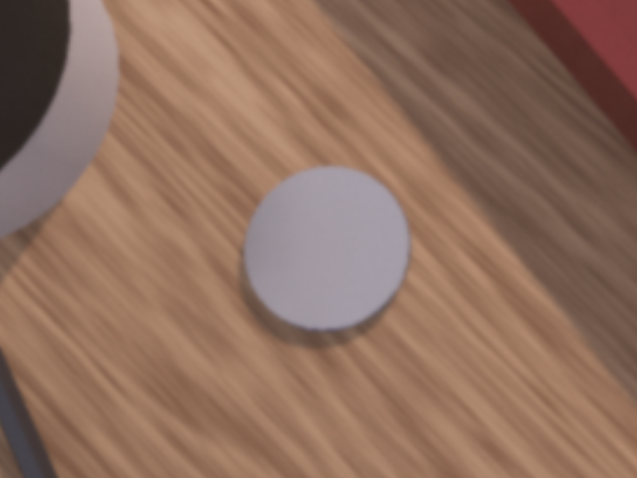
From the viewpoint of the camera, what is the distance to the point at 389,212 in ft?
0.484

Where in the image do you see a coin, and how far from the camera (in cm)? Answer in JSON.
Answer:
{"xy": [329, 249], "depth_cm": 14.8}

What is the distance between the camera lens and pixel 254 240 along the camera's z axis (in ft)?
0.495

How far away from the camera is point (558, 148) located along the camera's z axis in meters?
0.146

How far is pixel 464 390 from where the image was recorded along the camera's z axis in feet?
0.466

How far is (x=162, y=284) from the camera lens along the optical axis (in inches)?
6.08
